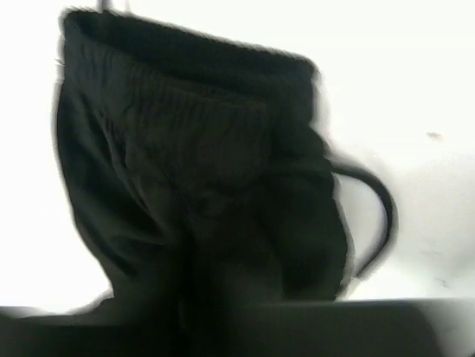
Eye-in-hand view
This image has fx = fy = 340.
<question>Once the picture is rotated 180 degrees, which would have the smaller top-origin y pixel value, the black drawstring at (390, 214) or the elastic waistband at (193, 58)?
[A] the elastic waistband [B] the black drawstring</question>
<answer>[B] the black drawstring</answer>
<question>Placing cropped thumbnails of the elastic waistband at (193, 58) and the black drawstring at (390, 214) side by side in their original left-to-right order, which would be at the left end, the black drawstring at (390, 214) or the elastic waistband at (193, 58)?
[A] the elastic waistband [B] the black drawstring</question>
<answer>[A] the elastic waistband</answer>
<question>If some code reports x(the black drawstring at (390, 214)) > x(the elastic waistband at (193, 58)) for this photo, which way across the image, left or right, does its x-axis run?
[A] right [B] left</question>
<answer>[A] right</answer>
